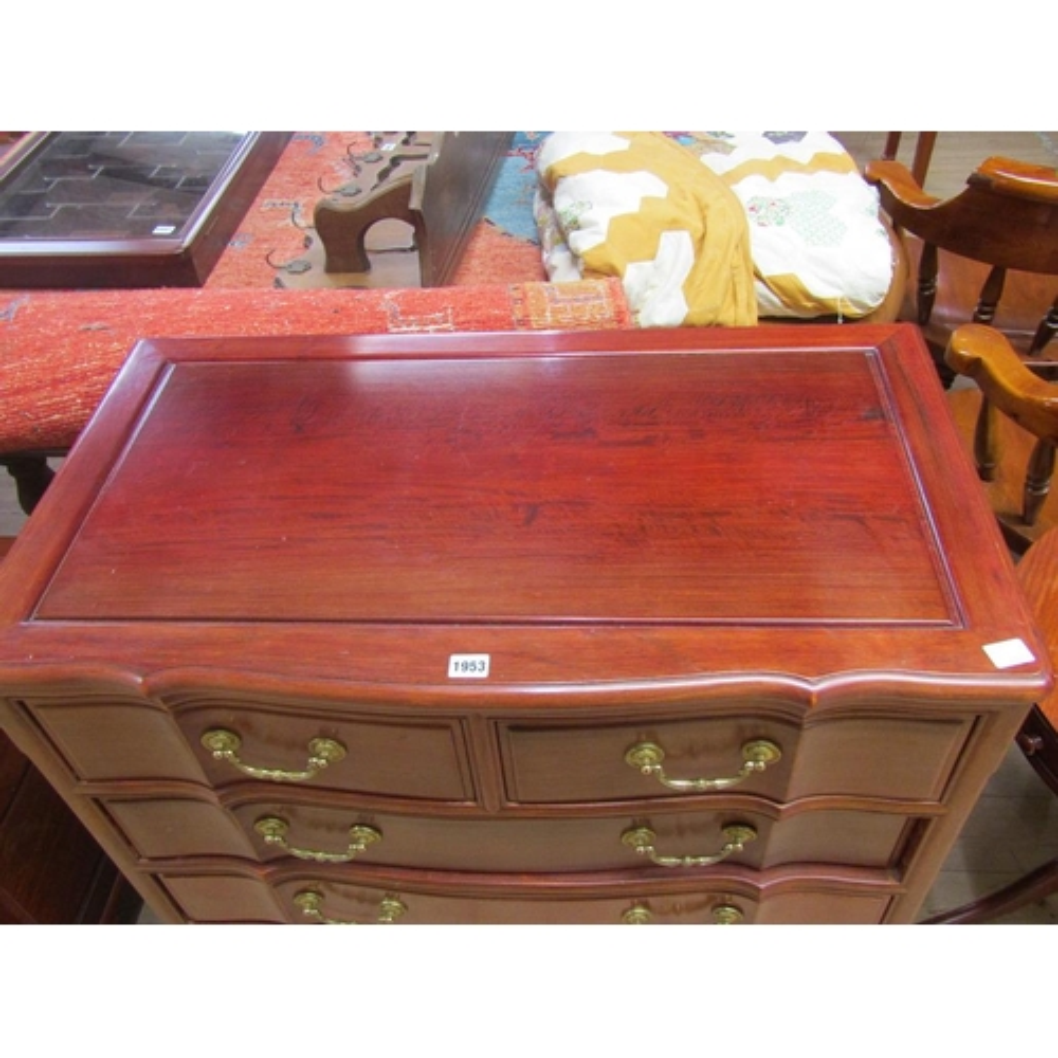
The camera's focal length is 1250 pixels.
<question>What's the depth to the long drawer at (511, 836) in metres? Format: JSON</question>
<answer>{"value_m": 1.26}</answer>
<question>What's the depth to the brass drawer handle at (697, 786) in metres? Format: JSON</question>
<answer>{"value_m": 1.16}</answer>
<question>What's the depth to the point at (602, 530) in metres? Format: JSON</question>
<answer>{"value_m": 1.16}</answer>
